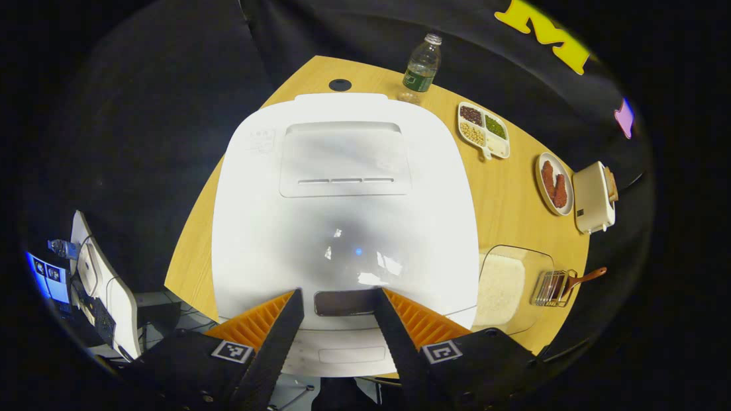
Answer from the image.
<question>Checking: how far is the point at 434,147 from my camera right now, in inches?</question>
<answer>7.1 inches.</answer>
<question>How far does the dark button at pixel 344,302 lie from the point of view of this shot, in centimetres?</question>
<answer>13.9 centimetres.</answer>
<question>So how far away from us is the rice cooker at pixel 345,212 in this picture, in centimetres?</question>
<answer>15.6 centimetres.</answer>
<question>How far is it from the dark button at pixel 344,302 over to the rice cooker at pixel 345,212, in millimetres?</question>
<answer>77 millimetres.</answer>
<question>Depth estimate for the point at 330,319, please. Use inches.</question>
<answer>5.3 inches.</answer>
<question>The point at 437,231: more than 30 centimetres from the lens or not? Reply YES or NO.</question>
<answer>NO.</answer>
